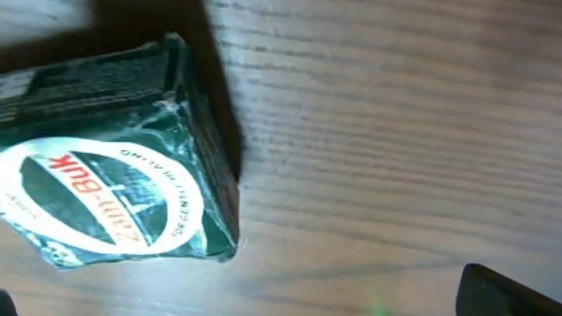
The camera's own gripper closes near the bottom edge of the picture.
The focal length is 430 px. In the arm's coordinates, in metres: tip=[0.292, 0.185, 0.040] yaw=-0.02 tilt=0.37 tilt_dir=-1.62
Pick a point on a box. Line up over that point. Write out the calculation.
Box: at (89, 157)
Going straight down, the gripper lands at: (224, 214)
Gap right in the picture ≈ -0.030 m
Gap up in the picture ≈ 0.022 m
Picture right, in the arm's axes = (cos(yaw), sin(yaw)) = (cos(-0.02), sin(-0.02)) = (1.000, -0.020)
Picture up, in the arm's axes = (-sin(yaw), cos(yaw)) = (0.020, 1.000)
Move = gap right × picture right + gap up × picture up = -0.030 × (1.000, -0.020) + 0.022 × (0.020, 1.000) = (-0.030, 0.023) m
New position = tip + move = (0.292, 0.185) + (-0.030, 0.023) = (0.262, 0.208) m
Distance to move = √((-0.030)² + 0.023²) = 0.038 m
Lined up before moving (within 0.02 m)? 0.038 ≥ 0.02, so no
